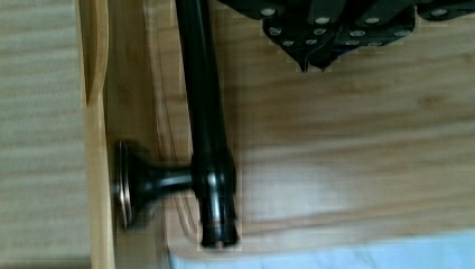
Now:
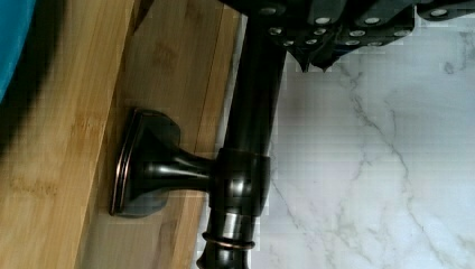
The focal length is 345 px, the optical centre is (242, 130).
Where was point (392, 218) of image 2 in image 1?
hidden
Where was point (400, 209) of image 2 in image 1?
hidden
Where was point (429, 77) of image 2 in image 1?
hidden
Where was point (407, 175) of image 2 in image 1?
hidden
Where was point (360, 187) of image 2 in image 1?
hidden
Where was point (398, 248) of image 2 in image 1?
hidden
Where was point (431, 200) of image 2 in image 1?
hidden
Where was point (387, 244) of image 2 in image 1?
hidden
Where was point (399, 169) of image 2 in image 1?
hidden
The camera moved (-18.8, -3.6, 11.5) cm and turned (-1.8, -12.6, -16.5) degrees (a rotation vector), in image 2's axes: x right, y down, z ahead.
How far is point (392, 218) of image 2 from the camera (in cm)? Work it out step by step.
Same point in image 1: hidden, so can't triangulate
Estimated depth ≈ 32.5 cm
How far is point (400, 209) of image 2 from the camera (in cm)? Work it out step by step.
Same point in image 1: hidden, so can't triangulate
Estimated depth ≈ 32.4 cm
